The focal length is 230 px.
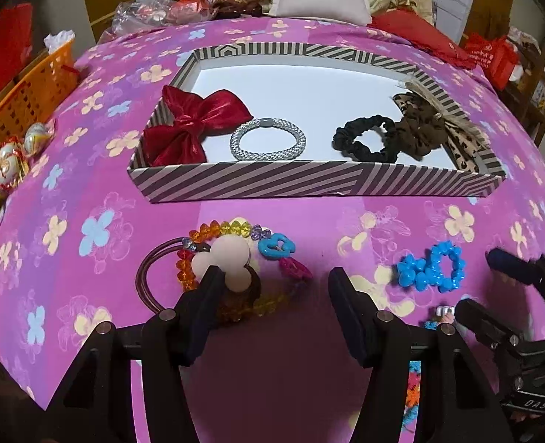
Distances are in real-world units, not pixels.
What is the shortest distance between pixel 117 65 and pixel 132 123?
12.01 inches

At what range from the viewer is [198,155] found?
157mm

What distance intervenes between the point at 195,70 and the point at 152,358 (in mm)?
296

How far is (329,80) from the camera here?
23.9 cm

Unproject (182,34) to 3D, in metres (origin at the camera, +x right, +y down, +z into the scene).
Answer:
(-0.223, -0.456, 0.383)

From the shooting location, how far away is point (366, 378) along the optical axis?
0.323ft

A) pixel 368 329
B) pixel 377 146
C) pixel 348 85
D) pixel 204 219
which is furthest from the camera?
pixel 348 85

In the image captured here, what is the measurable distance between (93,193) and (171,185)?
9.9 cm

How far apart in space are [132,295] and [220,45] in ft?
0.96

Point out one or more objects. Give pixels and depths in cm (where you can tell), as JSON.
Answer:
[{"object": "pink flowered cloth", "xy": [93, 198], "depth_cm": 15.3}, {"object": "black scrunchie", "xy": [366, 143]}, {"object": "red bow", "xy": [193, 124], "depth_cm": 16.1}, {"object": "blue bead bracelet", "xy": [431, 268]}, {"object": "pale mouse charm", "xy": [226, 261], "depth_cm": 12.6}, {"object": "striped box", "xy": [315, 187], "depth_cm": 14.3}]

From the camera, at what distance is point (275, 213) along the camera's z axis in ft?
0.49

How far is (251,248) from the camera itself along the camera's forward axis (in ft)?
0.45

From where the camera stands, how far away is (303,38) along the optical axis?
1.070 feet

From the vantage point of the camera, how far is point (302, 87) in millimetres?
226

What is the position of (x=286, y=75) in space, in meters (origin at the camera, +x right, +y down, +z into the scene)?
(0.017, -0.181, 0.240)

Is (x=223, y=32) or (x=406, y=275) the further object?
(x=223, y=32)

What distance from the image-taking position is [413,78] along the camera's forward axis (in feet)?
0.82

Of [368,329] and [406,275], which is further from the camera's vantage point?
[406,275]
